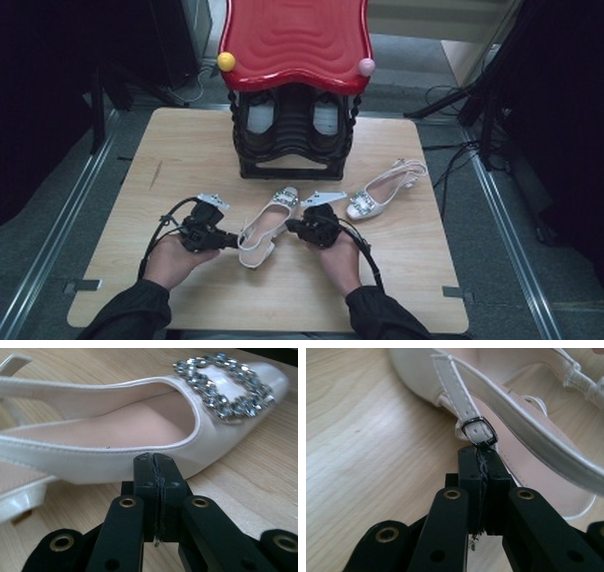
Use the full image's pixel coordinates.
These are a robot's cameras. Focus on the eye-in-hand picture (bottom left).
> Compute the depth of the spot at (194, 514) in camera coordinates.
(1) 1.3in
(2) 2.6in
2
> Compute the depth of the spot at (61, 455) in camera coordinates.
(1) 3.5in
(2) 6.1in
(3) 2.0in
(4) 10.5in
1
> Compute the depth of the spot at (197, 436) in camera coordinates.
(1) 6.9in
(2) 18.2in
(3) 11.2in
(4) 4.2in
4
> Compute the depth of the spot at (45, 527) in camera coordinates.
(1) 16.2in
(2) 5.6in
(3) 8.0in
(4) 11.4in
2
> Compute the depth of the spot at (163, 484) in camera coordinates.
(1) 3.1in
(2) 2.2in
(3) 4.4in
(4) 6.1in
1
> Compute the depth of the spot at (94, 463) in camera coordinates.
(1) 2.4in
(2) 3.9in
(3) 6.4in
2
